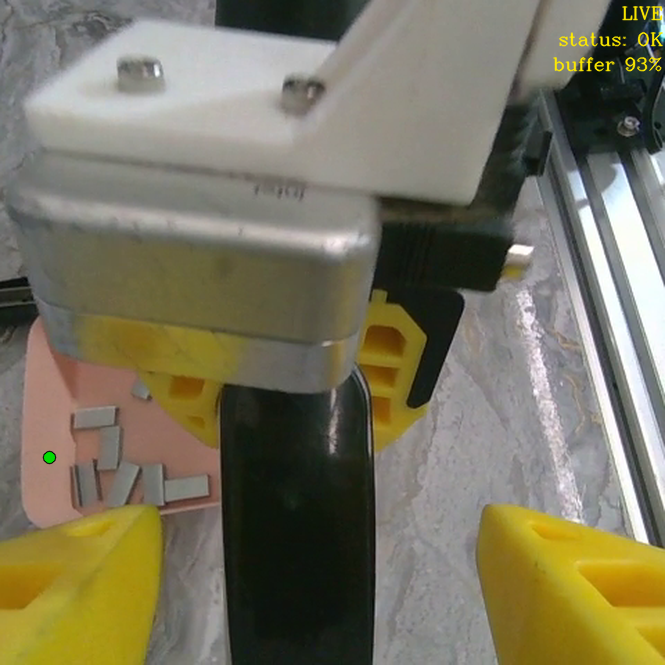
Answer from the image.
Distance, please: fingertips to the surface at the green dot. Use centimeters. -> about 26.5 centimeters
